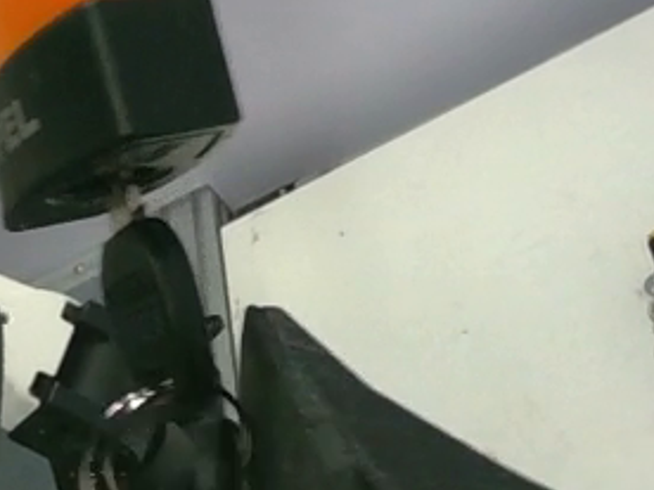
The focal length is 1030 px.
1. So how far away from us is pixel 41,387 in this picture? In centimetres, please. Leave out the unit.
51.1
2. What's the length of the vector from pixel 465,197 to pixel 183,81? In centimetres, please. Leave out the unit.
60.1
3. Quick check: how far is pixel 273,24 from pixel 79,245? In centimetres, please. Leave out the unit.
25.8
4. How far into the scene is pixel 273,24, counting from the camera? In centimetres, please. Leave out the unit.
75.6
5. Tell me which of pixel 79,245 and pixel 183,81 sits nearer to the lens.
pixel 183,81
